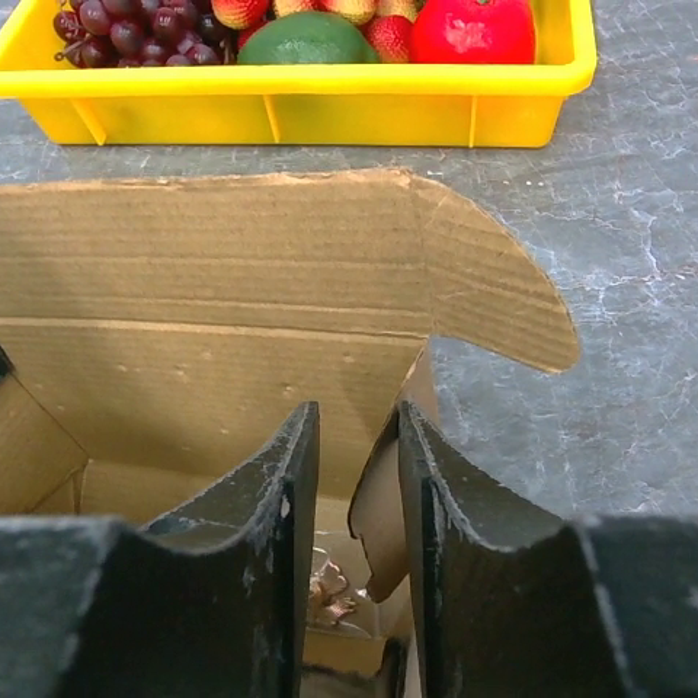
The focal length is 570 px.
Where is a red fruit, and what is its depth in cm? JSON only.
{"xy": [492, 32], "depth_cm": 31.7}
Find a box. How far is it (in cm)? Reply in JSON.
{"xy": [253, 105], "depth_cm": 34.4}
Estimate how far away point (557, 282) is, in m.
0.31
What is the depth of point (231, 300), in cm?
16.9
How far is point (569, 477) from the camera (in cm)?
25.7
